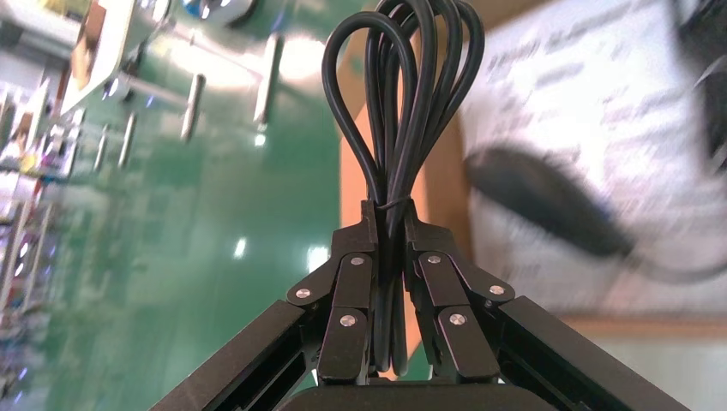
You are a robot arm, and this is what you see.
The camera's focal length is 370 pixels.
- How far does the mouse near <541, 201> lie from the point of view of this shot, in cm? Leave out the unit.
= 26
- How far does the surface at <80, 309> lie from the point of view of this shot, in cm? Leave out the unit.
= 311
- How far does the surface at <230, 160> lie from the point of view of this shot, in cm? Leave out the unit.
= 209
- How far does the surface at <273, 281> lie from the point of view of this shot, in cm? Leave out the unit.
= 172
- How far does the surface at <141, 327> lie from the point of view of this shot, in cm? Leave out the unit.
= 241
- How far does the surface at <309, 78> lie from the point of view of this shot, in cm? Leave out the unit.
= 179
